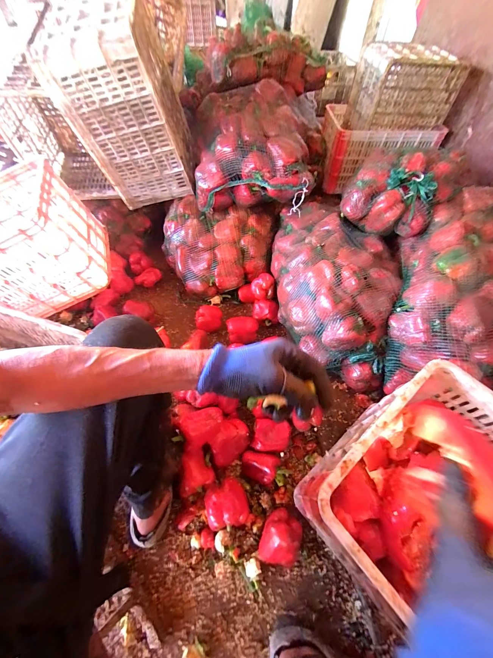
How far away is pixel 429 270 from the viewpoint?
0.734 metres

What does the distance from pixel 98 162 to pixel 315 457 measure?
1.223 meters

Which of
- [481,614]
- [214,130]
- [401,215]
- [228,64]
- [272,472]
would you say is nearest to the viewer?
[481,614]

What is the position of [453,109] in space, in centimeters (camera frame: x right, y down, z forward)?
(98.4, -104.5, 128.5)

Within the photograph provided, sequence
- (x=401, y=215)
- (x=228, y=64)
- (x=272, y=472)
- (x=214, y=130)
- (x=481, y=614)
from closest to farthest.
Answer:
1. (x=481, y=614)
2. (x=272, y=472)
3. (x=401, y=215)
4. (x=214, y=130)
5. (x=228, y=64)

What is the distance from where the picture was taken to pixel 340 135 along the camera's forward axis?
127.1cm

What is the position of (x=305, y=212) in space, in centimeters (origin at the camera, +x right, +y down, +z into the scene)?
(22.9, -45.0, 104.2)

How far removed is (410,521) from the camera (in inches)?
15.59

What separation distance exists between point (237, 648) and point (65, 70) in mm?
1444

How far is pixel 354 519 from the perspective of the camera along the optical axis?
42.2 cm

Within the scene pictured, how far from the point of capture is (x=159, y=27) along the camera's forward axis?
50.27 inches

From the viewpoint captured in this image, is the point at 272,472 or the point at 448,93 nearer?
the point at 272,472

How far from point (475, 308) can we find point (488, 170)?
0.930 metres

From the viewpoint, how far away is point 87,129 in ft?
2.841

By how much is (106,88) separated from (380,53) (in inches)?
44.89

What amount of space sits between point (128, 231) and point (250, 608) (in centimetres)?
131.1

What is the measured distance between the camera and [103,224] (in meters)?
1.126

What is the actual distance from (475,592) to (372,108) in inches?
62.83

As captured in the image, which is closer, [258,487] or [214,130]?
[258,487]

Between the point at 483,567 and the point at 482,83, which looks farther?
the point at 482,83

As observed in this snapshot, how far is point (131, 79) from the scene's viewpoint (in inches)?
30.46

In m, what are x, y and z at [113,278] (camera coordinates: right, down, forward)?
(-0.515, -0.196, 1.044)

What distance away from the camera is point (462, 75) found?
43.50 inches
